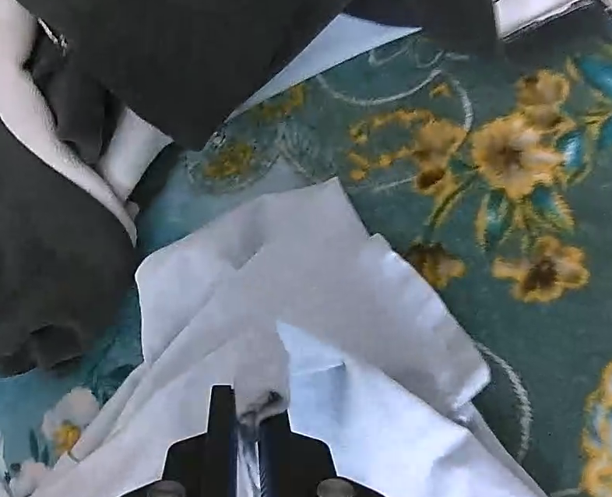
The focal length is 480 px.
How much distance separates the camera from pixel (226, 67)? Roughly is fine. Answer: 8 inches
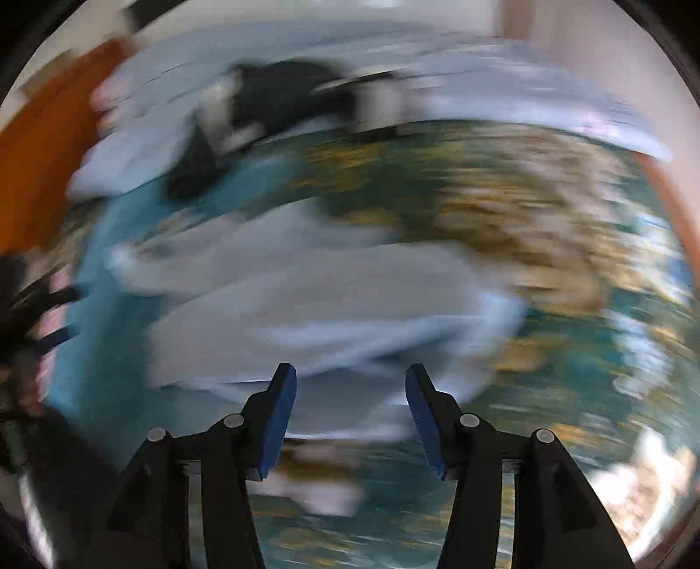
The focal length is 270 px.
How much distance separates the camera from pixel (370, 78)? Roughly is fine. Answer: 13 inches
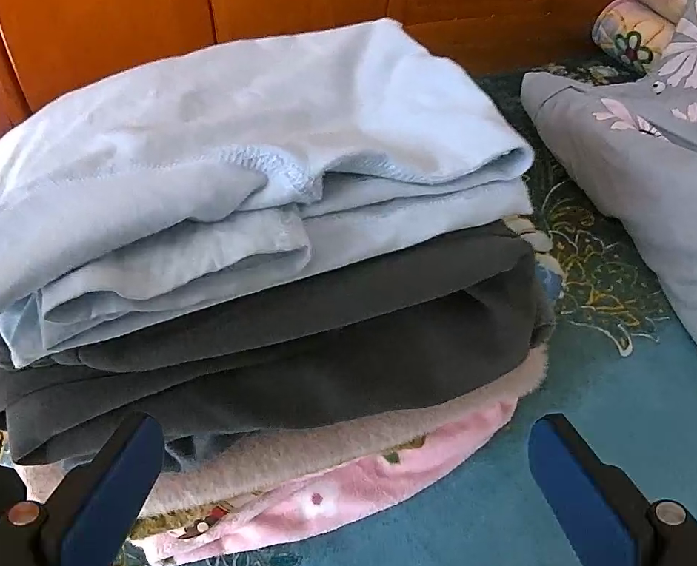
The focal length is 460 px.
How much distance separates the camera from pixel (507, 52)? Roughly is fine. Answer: 30 inches
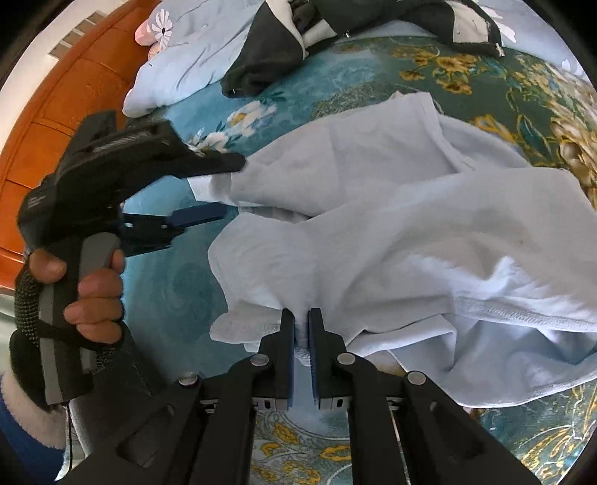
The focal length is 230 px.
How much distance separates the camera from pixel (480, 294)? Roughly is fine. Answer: 4 inches
